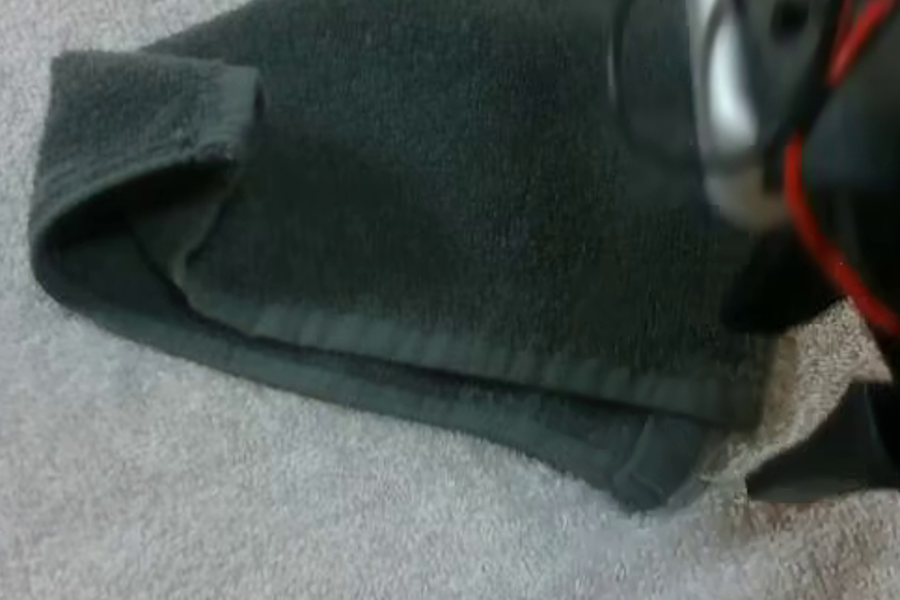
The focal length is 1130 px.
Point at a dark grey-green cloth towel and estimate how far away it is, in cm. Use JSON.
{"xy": [360, 190], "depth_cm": 34.0}
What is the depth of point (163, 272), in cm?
32.8
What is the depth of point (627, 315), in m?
0.337
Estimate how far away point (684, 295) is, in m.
0.341
